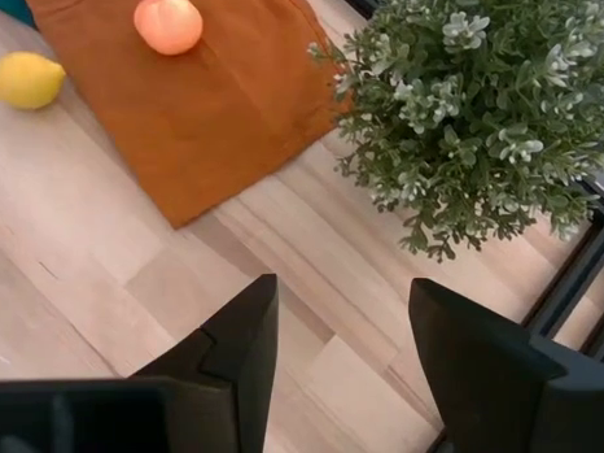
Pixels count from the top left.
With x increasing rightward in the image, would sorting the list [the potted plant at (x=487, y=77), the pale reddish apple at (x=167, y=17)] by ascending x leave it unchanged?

No

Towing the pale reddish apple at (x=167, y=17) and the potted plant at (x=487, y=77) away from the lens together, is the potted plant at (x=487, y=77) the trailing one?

Yes

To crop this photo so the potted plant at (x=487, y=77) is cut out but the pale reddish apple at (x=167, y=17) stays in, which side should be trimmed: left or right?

Right

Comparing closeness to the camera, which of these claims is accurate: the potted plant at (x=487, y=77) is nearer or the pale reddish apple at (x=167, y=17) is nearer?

The potted plant is nearer

